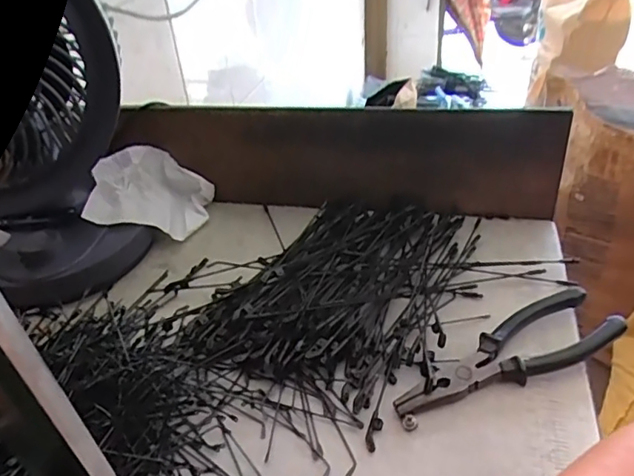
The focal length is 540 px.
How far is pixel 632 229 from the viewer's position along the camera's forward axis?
1.08 metres

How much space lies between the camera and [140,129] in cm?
59.0

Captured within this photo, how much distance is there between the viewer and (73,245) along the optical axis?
0.50m

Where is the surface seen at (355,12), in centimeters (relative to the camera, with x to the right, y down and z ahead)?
(13.9, -81.9, 195.2)

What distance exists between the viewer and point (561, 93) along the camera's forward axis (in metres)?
1.11

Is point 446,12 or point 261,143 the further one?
point 446,12

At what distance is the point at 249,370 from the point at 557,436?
21.7 centimetres

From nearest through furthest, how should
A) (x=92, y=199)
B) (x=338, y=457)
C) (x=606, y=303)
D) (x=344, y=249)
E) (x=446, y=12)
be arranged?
(x=338, y=457)
(x=344, y=249)
(x=92, y=199)
(x=606, y=303)
(x=446, y=12)

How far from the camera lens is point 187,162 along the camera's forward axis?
60.3 centimetres

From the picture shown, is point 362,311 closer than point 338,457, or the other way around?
point 338,457

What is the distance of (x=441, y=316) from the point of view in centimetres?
43.9

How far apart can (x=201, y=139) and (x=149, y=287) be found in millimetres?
175

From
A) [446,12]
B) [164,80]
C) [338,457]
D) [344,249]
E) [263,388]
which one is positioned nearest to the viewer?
[338,457]

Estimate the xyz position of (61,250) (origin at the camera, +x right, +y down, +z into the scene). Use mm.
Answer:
(-235, 11, 493)

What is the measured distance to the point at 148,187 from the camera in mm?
576

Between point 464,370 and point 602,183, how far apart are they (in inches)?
31.39

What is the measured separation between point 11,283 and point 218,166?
0.24 metres

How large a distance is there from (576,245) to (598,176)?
0.18 metres

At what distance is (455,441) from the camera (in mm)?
351

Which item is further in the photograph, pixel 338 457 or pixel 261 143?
pixel 261 143

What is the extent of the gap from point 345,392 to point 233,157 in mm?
304

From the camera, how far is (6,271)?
472 millimetres

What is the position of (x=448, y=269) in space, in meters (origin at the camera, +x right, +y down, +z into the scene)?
(0.114, 0.027, 0.467)
